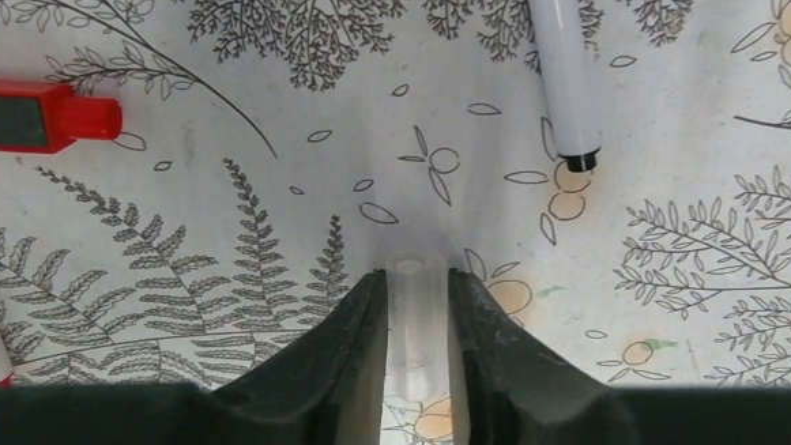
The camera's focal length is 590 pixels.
fingertip-to-red pen cap near (21, 113) distance (millimetres): 95
